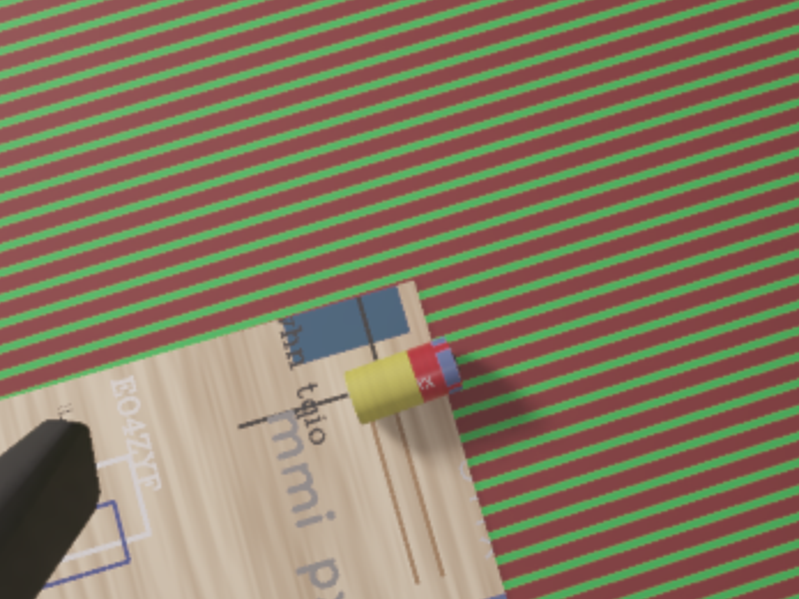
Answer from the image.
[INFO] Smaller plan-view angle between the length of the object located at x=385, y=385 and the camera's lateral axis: 19 deg
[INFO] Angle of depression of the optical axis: 88 deg
